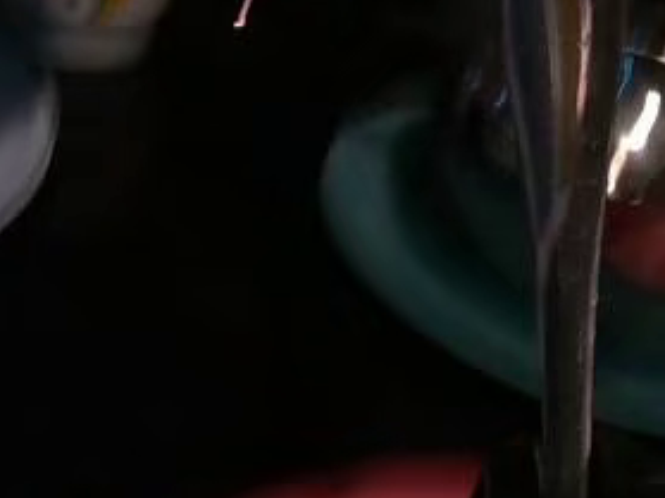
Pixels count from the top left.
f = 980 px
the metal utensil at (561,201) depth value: 10.1 cm
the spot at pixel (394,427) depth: 29.8 cm
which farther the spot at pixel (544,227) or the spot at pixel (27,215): The spot at pixel (27,215)
